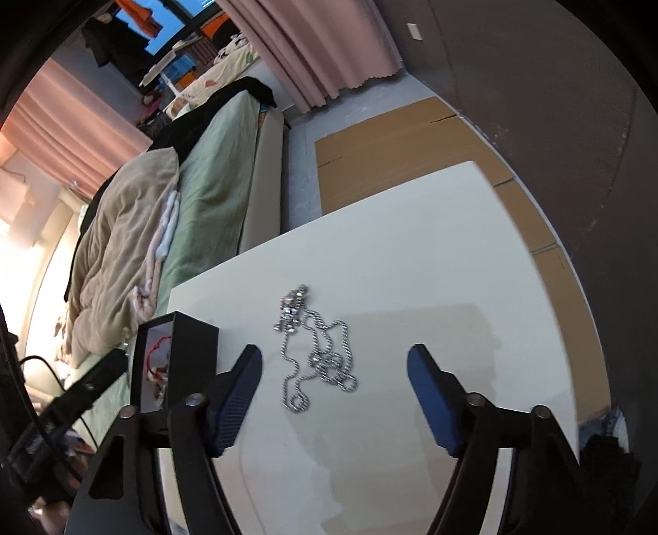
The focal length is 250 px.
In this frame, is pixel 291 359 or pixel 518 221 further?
pixel 518 221

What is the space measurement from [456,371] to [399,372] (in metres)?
0.039

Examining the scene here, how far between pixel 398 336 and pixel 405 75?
65.86 inches

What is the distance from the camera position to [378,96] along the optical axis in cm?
111.3

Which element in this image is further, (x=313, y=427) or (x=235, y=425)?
(x=313, y=427)

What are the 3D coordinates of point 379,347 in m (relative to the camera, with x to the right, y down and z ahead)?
(0.033, 0.045, 0.174)

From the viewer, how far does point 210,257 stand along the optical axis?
1.580 feet

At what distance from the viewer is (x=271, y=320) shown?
9.05 inches

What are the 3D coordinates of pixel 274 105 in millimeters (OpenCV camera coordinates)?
(-309, -940, 1082)

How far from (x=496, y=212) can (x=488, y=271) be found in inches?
2.04

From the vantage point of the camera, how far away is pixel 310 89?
44.21 inches

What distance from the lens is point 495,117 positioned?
546 mm

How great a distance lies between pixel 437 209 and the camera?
0.627ft

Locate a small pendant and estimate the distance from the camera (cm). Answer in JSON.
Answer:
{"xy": [292, 307], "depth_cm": 21.8}

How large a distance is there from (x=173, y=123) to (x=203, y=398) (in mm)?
1317

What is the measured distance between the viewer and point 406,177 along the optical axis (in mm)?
797

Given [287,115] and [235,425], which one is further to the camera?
[287,115]

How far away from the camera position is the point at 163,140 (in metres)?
0.813

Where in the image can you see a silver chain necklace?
(319, 350)
